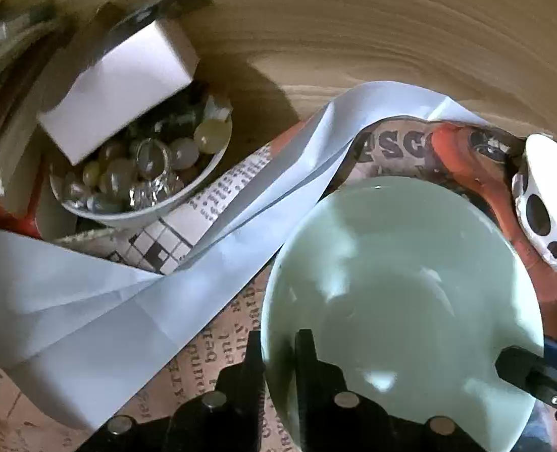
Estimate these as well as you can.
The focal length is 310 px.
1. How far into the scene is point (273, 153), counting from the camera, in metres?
Around 0.167 m.
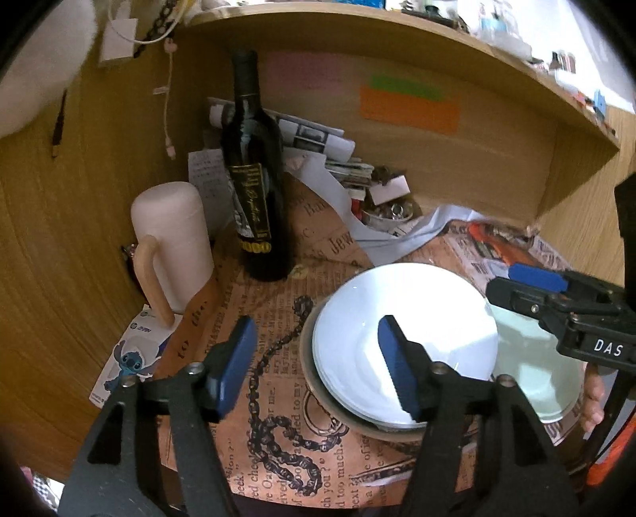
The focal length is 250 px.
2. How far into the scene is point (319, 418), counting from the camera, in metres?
Around 0.174 m.
